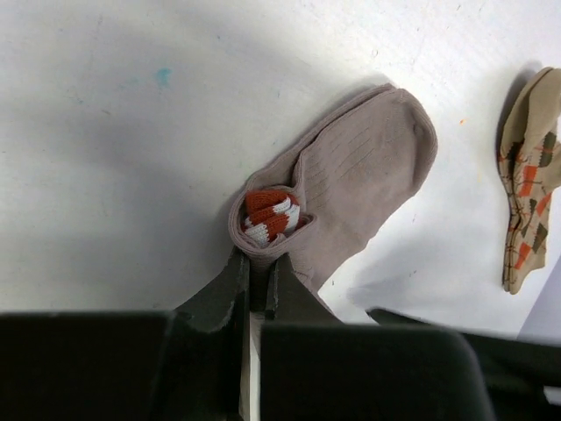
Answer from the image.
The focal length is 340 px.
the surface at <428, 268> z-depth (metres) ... 0.292
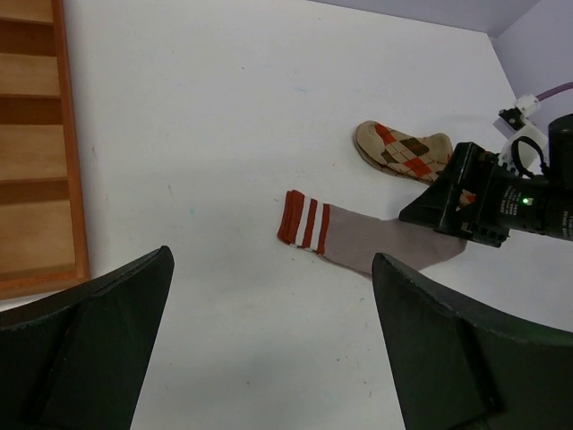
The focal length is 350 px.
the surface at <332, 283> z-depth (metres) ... 0.428
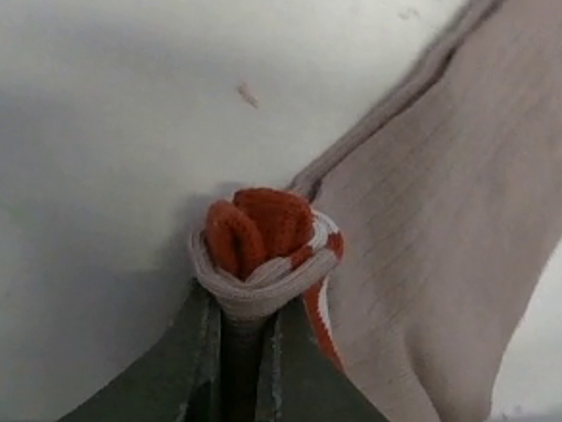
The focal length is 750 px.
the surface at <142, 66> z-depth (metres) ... 0.144
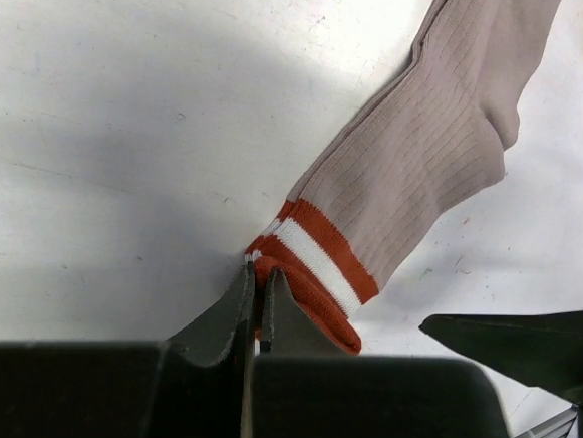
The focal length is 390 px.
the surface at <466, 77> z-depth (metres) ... 0.189
